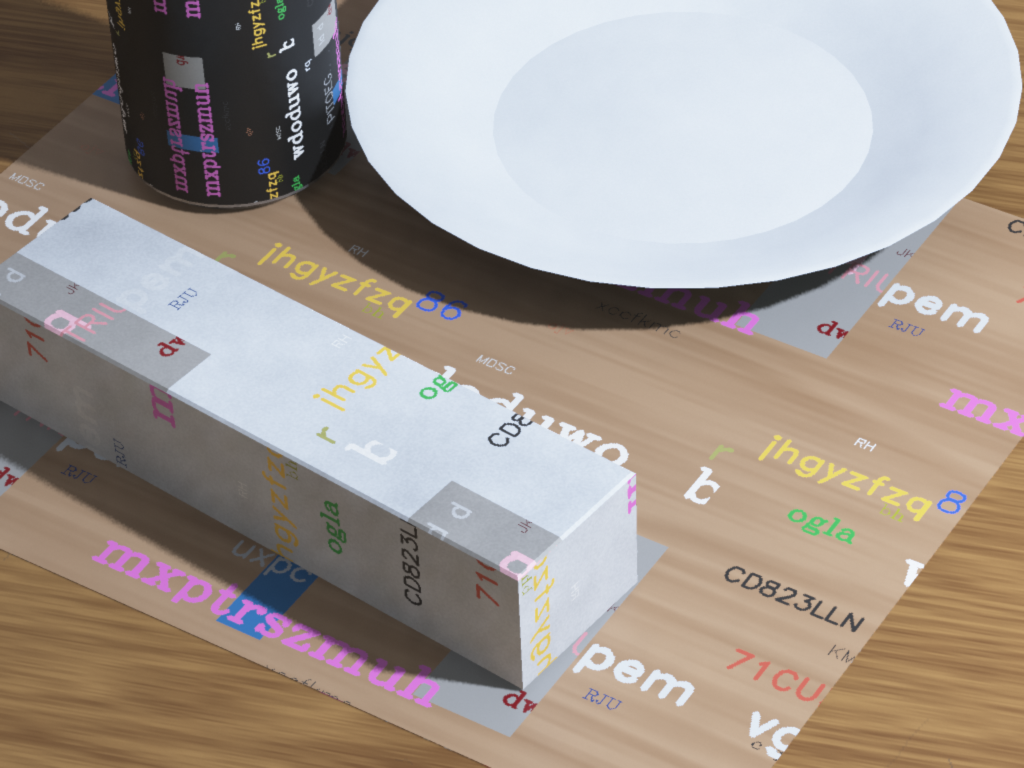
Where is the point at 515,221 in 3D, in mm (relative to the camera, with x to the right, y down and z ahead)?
(1, -47, 1032)

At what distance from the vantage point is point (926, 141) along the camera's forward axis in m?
1.05

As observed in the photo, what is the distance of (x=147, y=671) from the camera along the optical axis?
3.012 feet

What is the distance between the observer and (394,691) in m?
0.91

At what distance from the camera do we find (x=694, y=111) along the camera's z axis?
1078 mm

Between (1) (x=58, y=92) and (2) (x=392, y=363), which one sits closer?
(2) (x=392, y=363)

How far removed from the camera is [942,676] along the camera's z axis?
2.977 feet

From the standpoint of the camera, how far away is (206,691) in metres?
0.91

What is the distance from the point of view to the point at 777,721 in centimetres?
89.7

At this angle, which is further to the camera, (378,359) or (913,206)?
(913,206)

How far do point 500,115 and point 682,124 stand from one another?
55 millimetres

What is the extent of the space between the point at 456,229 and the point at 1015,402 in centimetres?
16.3

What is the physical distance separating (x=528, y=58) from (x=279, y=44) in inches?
4.25

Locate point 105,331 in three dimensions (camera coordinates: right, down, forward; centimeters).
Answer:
(-10.8, -1.4, 95.6)

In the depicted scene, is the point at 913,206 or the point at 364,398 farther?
the point at 913,206

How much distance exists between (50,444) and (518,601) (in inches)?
6.46

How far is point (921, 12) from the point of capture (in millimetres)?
1092

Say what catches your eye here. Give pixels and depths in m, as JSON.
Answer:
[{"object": "plate", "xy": [683, 127], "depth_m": 1.073}]
